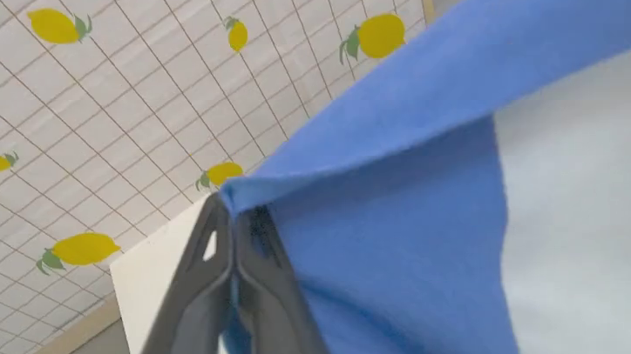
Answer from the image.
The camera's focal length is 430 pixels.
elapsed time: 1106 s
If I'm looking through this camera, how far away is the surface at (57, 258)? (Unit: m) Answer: 0.623 m
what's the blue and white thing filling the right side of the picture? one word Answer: cloth
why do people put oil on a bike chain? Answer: it cuts down friction and wear and helps keep rust away.
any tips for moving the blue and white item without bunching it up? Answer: pinch an edge and lift slowly
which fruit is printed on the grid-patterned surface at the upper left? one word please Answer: lemon
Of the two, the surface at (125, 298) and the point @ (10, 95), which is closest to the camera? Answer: The point @ (10, 95)
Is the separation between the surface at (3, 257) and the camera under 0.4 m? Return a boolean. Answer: False
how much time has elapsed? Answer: 1106 seconds
